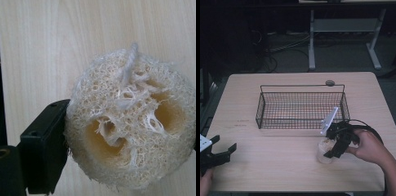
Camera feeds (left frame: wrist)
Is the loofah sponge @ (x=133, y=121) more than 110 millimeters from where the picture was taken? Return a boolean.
false
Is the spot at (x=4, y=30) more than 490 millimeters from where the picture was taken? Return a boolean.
false
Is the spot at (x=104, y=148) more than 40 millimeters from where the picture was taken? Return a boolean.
true
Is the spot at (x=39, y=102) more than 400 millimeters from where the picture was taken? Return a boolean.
false
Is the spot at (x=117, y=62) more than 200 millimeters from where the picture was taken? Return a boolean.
false
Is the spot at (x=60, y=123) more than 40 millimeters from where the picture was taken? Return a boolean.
true
